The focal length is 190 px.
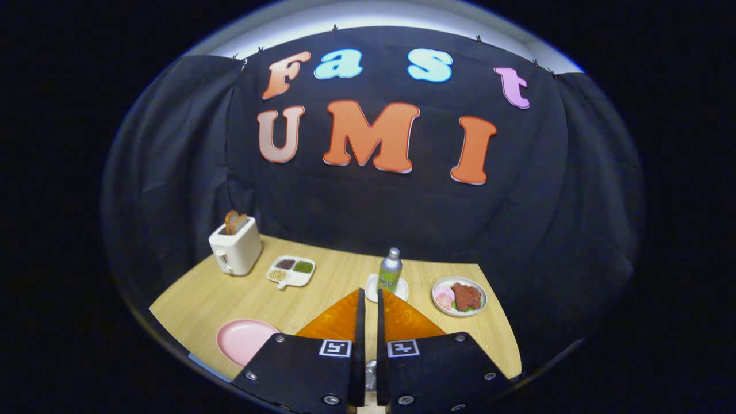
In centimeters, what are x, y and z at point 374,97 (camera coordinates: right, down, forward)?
(0.6, -49.1, 56.3)

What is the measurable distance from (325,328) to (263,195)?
955mm

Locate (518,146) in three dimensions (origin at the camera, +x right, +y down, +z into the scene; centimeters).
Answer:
(56.9, -30.5, 52.1)

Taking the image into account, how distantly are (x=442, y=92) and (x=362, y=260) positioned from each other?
79.5 cm

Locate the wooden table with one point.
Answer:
(195, 299)

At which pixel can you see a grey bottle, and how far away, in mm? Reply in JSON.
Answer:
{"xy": [390, 269], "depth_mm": 463}

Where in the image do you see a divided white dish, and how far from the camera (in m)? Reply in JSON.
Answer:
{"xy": [291, 271], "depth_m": 0.578}

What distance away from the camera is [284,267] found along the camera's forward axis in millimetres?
589

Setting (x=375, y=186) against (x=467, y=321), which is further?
(x=375, y=186)

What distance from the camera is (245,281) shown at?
0.489 m

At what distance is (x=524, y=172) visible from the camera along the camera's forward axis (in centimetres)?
55.8

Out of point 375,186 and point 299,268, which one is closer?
point 299,268

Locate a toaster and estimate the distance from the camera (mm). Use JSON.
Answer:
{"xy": [236, 247], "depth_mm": 466}

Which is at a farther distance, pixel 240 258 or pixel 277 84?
pixel 277 84

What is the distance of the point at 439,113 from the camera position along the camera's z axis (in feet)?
1.788

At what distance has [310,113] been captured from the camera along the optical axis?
0.631 m

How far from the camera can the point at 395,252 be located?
1.538 ft

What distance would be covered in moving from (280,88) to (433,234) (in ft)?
3.373

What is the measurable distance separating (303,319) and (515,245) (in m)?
0.912

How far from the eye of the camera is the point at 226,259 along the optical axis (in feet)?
1.486

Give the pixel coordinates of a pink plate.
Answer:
[244,340]

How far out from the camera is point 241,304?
0.392 metres
